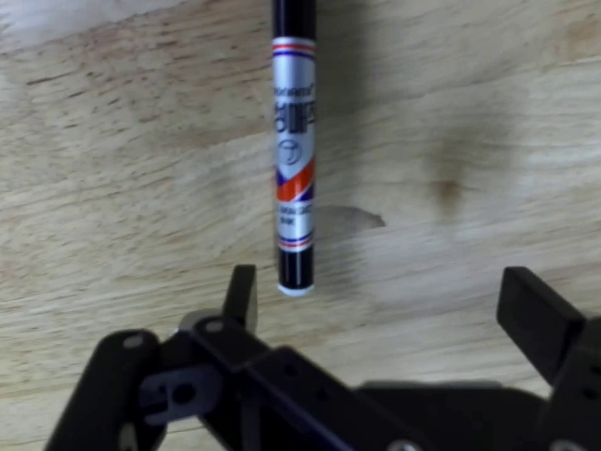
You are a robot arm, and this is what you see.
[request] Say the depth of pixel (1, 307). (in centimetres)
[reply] About 22.3 cm.
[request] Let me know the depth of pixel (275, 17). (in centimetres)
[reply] Depth: 14.9 cm.
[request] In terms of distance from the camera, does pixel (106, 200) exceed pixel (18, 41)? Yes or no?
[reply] yes
